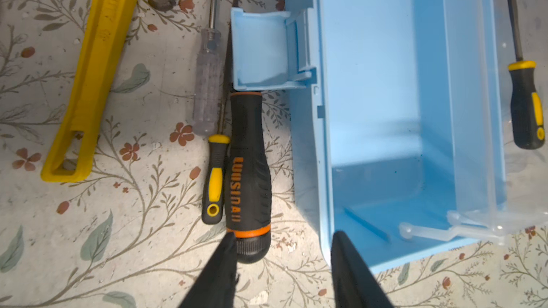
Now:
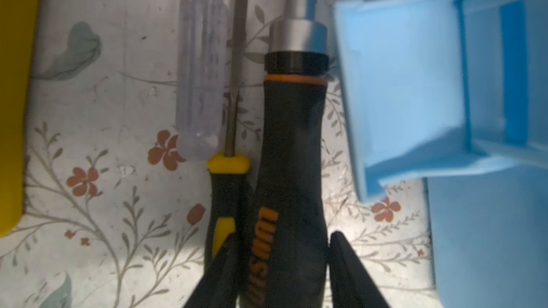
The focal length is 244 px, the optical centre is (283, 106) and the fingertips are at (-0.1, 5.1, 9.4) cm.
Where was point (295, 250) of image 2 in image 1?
[253, 173]
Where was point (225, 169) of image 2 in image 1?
[218, 140]
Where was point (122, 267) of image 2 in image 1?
[146, 207]
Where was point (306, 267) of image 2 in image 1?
[259, 181]
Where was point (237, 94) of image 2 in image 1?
[224, 104]
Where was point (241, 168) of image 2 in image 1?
[225, 140]
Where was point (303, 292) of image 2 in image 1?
[258, 194]
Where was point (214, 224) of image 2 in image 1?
[210, 172]
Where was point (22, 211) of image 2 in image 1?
[90, 169]
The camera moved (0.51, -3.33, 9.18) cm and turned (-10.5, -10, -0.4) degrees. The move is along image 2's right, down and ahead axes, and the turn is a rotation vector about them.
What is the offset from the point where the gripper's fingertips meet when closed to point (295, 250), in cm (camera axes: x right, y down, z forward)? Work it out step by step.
In image 1: (253, 173)
Lens distortion: small
With the camera's turn undone = (253, 173) rotated by (10.5, 10, 0.4) degrees = (296, 126)
Shift in y = 126 - 250 = -124 px
Pixels from centre = 126 - 106 = 20 px
Depth = (focal length × move down - pixels from centre × move ahead) / shift = (244 × (-3.33) - 20 × 9.18) / (-124) = (-812.52 - 183.6) / (-124) = -996.12 / (-124) = 8.0 cm
Right of the camera ≈ 0.4 cm
Down from the camera ≈ 4.4 cm
From the fingertips = (right, down, depth) - fingertips = (0.4, 4.4, 8.0) - (-0.1, 5.1, 9.4) = (0.5, -0.7, -1.4) cm
Between the fingers? maybe
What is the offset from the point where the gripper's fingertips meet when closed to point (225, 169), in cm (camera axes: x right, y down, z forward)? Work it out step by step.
In image 1: (218, 140)
Lens distortion: small
With the camera's turn undone = (218, 140) rotated by (10.5, 10, 0.4) degrees = (262, 94)
Shift in y = 94 - 169 = -75 px
Pixels from centre = 94 - 106 = -12 px
Depth = (focal length × move down - pixels from centre × move ahead) / shift = (244 × (-3.33) - (-12) × 9.18) / (-75) = (-812.52 - (-110.16)) / (-75) = -702.36 / (-75) = 9.4 cm
Right of the camera ≈ -2.2 cm
Down from the camera ≈ 2.2 cm
From the fingertips = (right, down, depth) - fingertips = (-2.2, 2.2, 9.4) - (-0.1, 5.1, 9.4) = (-2.1, -2.9, 0.0) cm
Between the fingers? no
